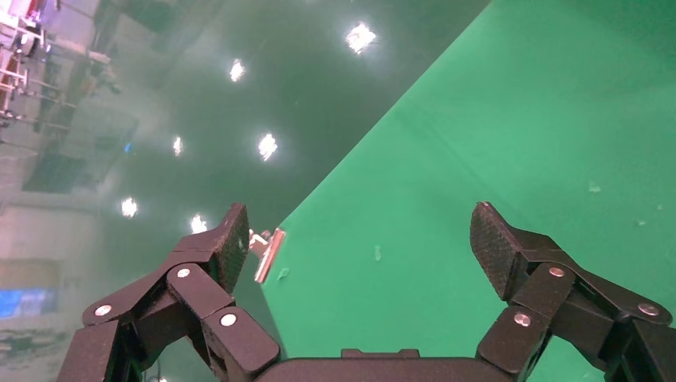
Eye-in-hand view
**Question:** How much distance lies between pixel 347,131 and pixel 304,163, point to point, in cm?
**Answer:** About 7.3cm, straight-line.

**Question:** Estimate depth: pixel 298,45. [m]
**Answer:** Maybe 0.472m.

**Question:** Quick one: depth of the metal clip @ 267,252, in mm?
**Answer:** I'd estimate 460mm.

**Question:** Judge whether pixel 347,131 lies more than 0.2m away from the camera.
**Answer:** Yes.

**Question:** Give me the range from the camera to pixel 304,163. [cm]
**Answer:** 43.8cm, roughly.

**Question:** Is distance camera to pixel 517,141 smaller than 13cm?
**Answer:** No.

